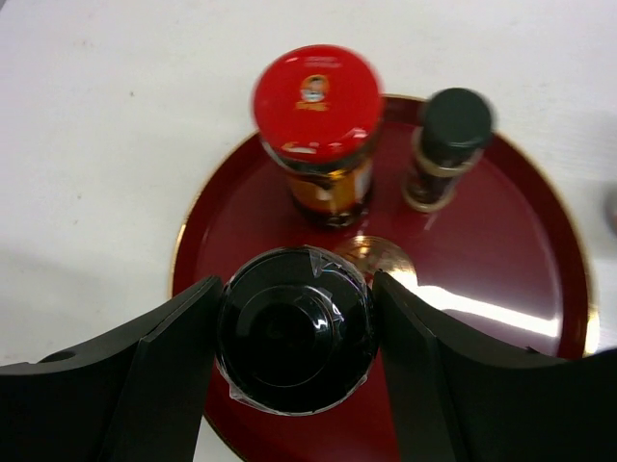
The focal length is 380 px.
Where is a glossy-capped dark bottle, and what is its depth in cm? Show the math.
Pixel: (296, 351)
Endpoints: (284, 249), (305, 413)
Size in the image = √((305 - 284)² + (413 - 249)²) = 165 px
Physical size ≈ 5.6 cm
Depth = focal length × physical size / size in the image = 380 × 5.6 / 165 = 12.9 cm
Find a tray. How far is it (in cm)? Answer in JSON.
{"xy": [497, 259], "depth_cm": 28.7}
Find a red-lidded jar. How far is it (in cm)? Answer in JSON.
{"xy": [318, 101], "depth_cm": 18.5}
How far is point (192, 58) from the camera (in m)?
0.38
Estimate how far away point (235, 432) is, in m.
0.26
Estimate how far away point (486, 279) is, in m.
0.28
